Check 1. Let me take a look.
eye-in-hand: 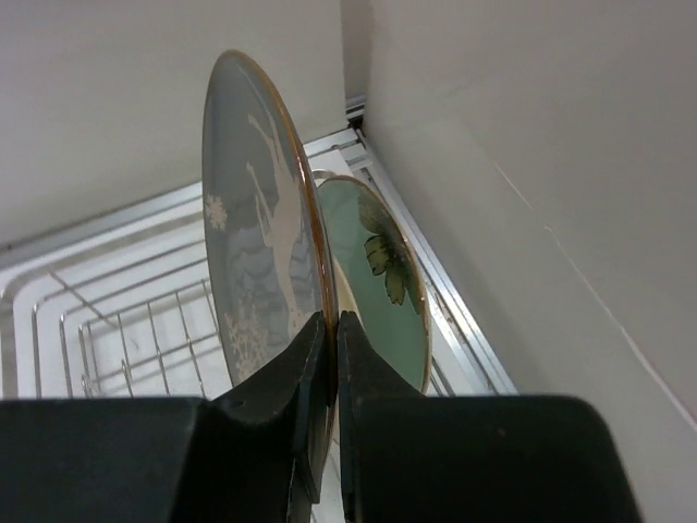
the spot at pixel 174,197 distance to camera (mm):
538
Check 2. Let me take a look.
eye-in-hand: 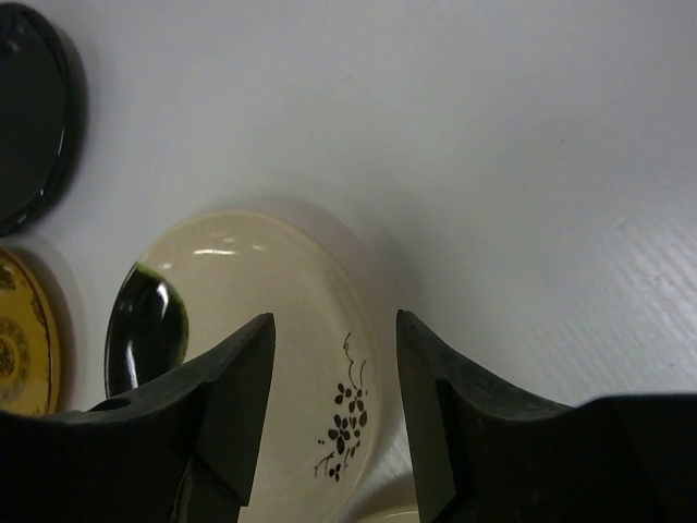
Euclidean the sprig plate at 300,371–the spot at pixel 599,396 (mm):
115
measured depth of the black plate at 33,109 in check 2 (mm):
269
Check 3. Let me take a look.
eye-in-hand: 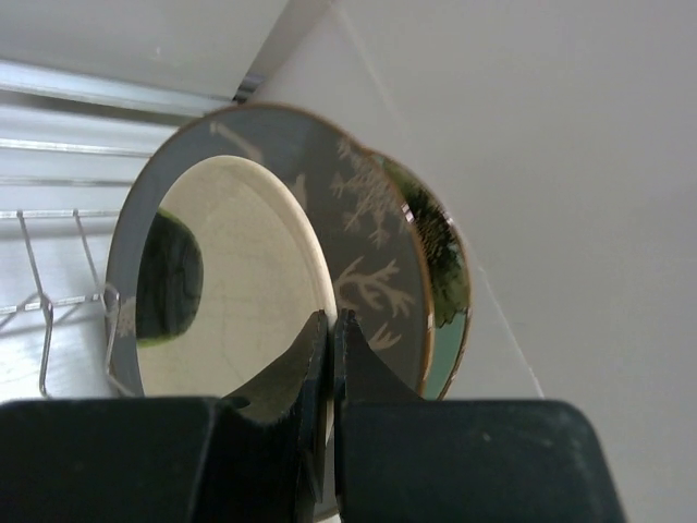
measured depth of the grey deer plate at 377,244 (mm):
188
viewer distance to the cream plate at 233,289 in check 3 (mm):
198
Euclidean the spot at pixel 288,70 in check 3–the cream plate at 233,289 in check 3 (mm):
350
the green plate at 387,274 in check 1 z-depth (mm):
315
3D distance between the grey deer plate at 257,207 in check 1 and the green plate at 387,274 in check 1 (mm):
135
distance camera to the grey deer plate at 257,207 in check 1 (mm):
204
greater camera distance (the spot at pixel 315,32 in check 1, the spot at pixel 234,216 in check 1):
spot at pixel 315,32 in check 1
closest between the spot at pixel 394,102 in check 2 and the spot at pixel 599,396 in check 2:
spot at pixel 599,396 in check 2
